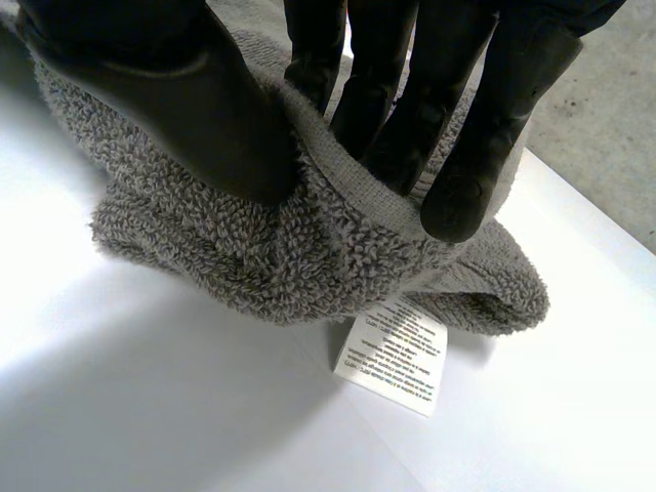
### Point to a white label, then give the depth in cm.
(394, 354), 17.3 centimetres

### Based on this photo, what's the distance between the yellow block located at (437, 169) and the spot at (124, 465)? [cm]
No yellow block in view, so I can't say.

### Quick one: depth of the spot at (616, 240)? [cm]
47.8 centimetres

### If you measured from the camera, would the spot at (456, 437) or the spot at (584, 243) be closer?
the spot at (456, 437)

